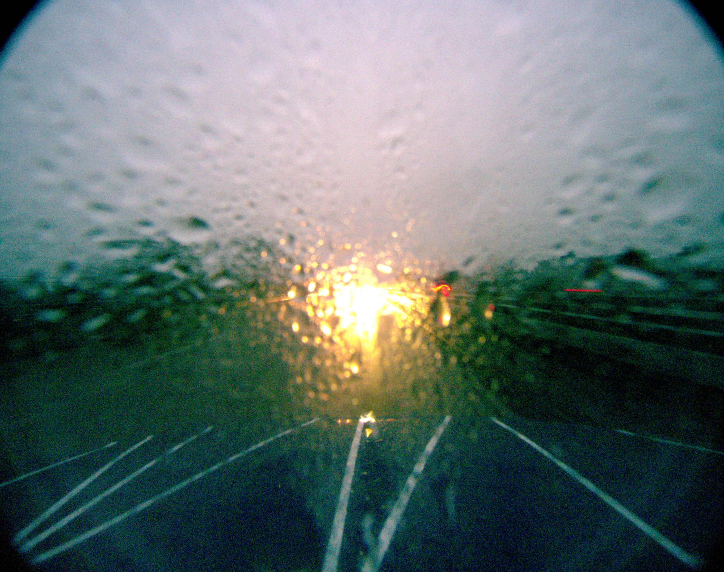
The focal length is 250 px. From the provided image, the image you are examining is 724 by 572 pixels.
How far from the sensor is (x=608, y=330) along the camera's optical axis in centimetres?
454

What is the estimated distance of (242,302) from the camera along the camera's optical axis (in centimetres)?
1867

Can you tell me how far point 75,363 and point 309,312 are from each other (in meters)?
11.4

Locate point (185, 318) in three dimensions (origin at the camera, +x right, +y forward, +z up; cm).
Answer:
(-884, 1262, -148)

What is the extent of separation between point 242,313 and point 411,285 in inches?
1947

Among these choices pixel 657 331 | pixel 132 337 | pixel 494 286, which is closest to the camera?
pixel 657 331

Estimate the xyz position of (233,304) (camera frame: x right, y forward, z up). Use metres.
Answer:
(-8.92, 17.42, -1.09)

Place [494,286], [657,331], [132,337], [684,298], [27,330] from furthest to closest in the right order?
[494,286]
[684,298]
[132,337]
[27,330]
[657,331]

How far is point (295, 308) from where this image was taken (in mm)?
20610

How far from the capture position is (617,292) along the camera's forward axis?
401 inches

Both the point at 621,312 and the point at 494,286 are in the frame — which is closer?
the point at 621,312

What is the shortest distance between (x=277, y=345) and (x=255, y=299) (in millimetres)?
14819

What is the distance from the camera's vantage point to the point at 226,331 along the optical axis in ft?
34.1

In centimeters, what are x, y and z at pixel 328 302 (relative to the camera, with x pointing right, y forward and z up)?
(-377, 2776, -148)

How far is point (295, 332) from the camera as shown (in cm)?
957

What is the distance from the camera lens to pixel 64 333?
7623mm

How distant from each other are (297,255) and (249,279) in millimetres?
9049

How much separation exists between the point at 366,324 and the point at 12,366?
9.92 metres

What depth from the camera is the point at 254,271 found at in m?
43.0

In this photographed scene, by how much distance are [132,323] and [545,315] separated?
1373 cm

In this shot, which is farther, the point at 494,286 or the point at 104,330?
the point at 494,286

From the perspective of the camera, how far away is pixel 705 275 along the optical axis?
1622 centimetres
